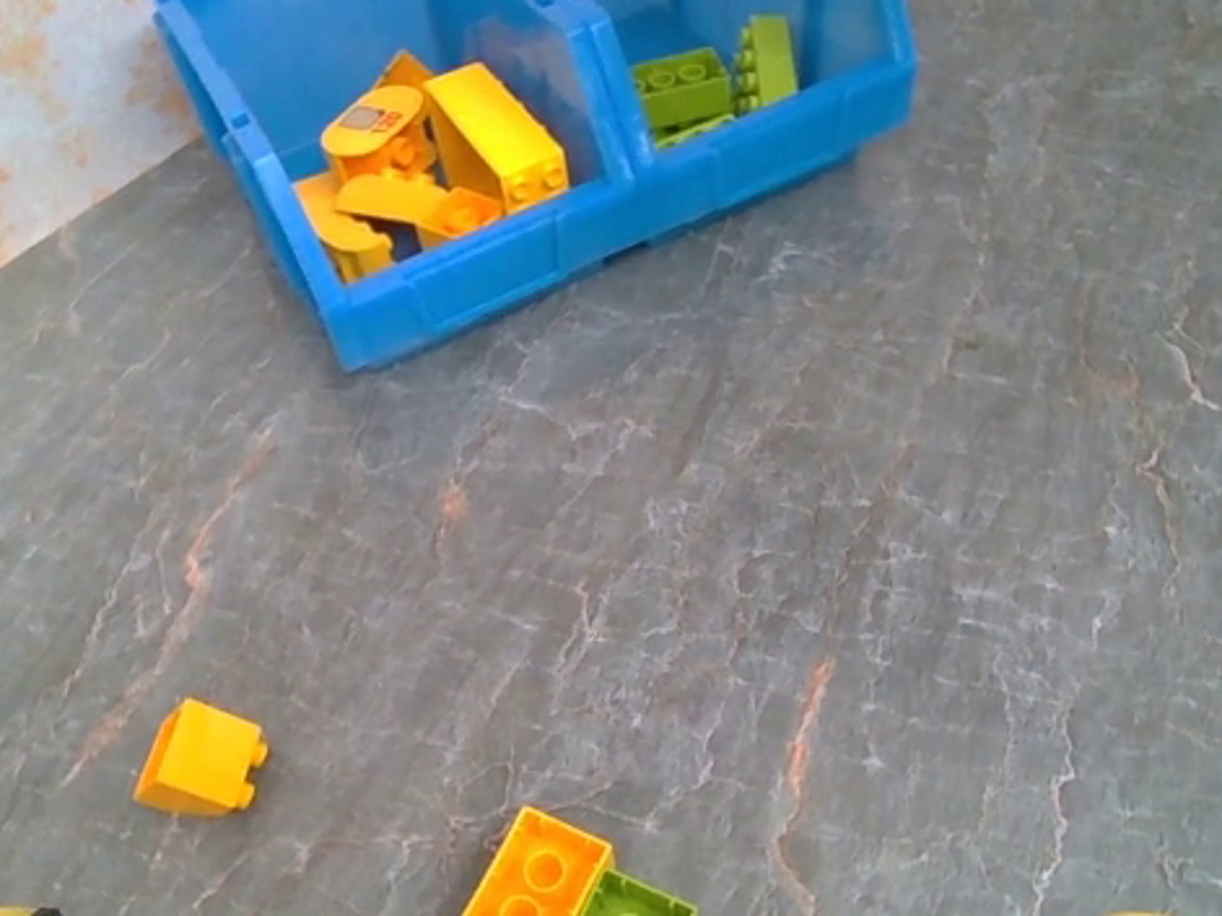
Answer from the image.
Q1. Imagine a barrier running down the left edge of the frame. Which would be nearer to it sideways, the small orange cube at (201, 759) or the orange lego at (533, 896)?
Options: the orange lego | the small orange cube
A1. the small orange cube

Q2. If a bug swapped left and right in a detector, which object would it wrongly call the right one, the orange lego at (533, 896) or the small orange cube at (201, 759)?
Options: the orange lego | the small orange cube
A2. the small orange cube

